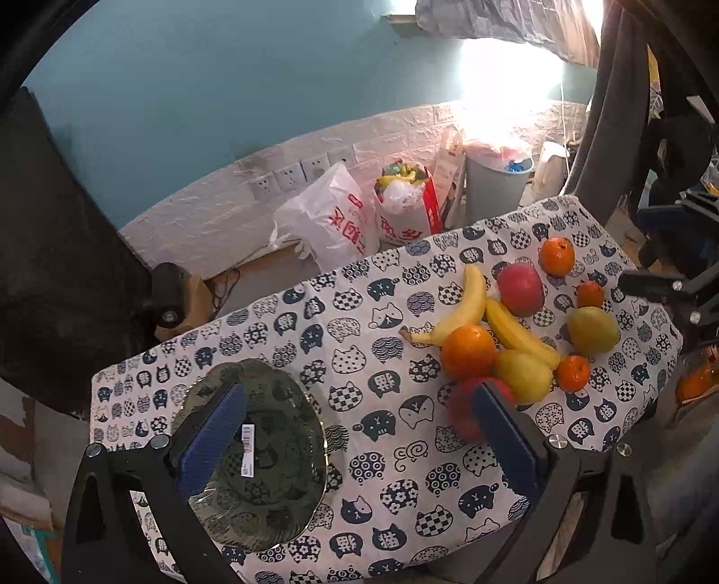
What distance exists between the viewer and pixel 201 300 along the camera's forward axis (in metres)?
0.893

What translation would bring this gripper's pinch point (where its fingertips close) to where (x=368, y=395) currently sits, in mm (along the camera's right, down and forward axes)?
(13, 72, 179)

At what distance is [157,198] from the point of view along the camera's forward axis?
65.2 cm

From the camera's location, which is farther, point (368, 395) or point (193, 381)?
point (193, 381)

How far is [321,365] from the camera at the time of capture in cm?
33.7

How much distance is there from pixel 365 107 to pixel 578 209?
62.8cm

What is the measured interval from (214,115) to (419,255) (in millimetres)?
663

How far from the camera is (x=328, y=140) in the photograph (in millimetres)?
718

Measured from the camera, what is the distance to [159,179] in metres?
0.609

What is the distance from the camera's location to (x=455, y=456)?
0.263m

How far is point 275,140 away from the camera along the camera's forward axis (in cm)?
66.8

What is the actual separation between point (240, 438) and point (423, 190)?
2.288ft

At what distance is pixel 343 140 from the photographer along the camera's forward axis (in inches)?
28.73

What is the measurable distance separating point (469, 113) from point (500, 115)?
0.504 feet

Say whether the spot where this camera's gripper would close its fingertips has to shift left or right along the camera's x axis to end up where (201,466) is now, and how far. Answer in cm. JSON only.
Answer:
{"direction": "left", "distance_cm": 5.2}

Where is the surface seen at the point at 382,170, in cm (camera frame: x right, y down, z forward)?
(8.3, -44.9, 85.2)

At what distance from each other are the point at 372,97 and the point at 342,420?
81.2 centimetres

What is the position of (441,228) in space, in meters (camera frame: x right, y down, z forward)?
(0.283, -0.252, 0.877)

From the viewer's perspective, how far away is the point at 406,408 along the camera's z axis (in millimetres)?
303

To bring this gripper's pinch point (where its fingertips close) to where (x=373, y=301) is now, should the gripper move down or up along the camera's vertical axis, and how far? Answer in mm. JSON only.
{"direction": "up", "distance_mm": 37}

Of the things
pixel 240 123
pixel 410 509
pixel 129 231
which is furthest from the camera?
pixel 129 231

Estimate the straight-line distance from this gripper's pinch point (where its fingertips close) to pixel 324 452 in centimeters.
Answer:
20.2

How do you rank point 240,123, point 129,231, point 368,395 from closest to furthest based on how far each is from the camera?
point 368,395
point 240,123
point 129,231

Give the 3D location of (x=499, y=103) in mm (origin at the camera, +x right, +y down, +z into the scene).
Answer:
(519, -728, 707)

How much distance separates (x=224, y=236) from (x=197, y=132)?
384mm

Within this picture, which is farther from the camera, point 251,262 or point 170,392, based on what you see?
point 251,262
